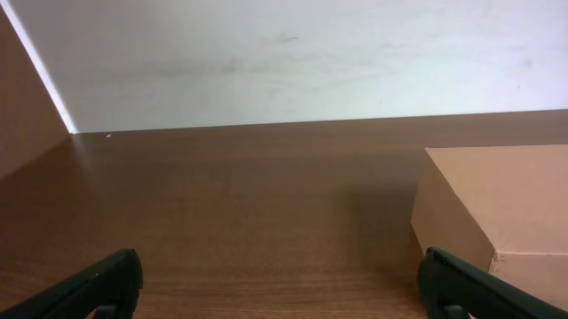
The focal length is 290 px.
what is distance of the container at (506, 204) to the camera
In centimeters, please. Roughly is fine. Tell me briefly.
21 centimetres.
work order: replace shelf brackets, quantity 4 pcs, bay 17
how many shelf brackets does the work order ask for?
it asks for 4 pcs.
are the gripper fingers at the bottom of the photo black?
yes, the gripper fingers are black.
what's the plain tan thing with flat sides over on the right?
it looks like a plain box.
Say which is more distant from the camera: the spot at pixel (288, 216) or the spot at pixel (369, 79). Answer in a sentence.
The spot at pixel (369, 79) is further.
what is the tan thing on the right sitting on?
it's sitting on a dark brown surface.
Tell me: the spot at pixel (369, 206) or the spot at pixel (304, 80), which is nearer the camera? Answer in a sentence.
The nearer one is the spot at pixel (369, 206).
